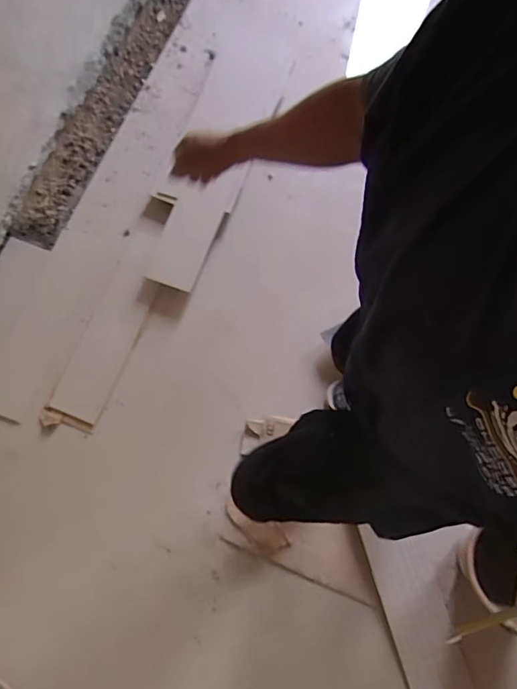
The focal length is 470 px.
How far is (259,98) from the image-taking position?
163.2 cm

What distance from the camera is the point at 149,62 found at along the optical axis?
1652 millimetres

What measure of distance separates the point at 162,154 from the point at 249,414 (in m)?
0.911

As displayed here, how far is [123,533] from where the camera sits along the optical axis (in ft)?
4.190

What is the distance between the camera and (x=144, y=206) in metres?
1.510

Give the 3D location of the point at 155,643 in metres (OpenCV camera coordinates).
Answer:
(-0.265, 0.768, 1.259)

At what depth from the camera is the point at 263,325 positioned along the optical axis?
4.675ft

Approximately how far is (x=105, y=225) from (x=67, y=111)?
42.5 cm

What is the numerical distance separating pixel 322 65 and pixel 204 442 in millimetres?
1383

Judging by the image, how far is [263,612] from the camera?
4.185 ft

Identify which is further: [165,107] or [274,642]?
[165,107]

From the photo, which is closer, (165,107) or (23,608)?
(23,608)

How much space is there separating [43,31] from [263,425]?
1297mm

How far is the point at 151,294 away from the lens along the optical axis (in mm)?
1411

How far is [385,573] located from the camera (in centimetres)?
125.4

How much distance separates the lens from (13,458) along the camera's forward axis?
4.497 feet

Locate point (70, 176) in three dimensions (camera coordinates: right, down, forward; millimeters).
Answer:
(-642, -577, 1564)

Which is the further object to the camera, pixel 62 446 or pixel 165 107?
pixel 165 107

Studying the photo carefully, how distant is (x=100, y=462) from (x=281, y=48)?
150.3cm

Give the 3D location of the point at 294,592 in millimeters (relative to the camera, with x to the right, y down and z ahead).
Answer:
(94, 645, 1274)

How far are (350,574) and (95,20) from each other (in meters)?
1.815
